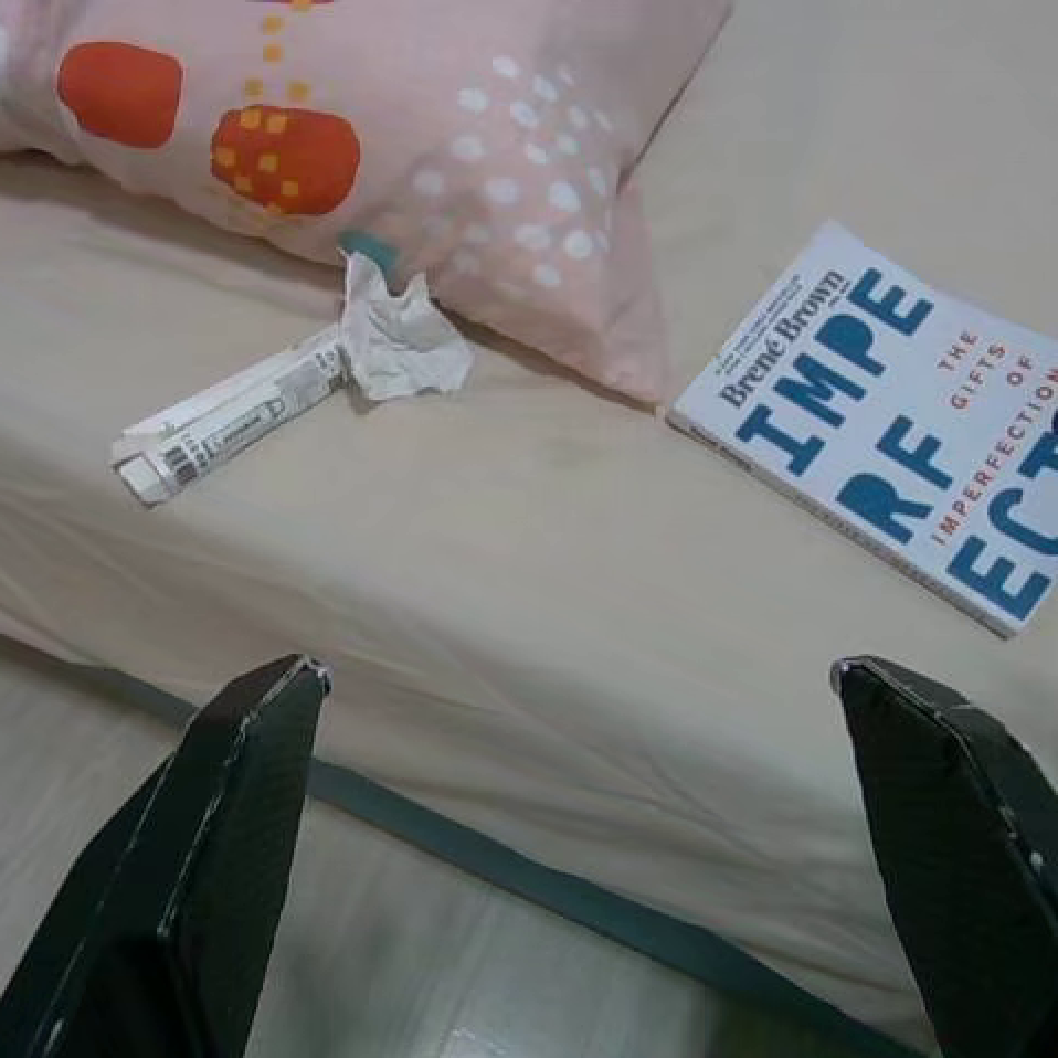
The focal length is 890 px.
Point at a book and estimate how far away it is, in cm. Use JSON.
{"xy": [968, 442], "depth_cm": 46.1}
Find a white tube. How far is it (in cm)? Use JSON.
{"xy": [292, 381], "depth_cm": 45.6}
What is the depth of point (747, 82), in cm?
65.1
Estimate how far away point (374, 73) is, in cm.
42.8
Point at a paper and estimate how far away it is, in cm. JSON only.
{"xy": [405, 352], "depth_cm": 47.4}
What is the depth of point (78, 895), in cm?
7.0
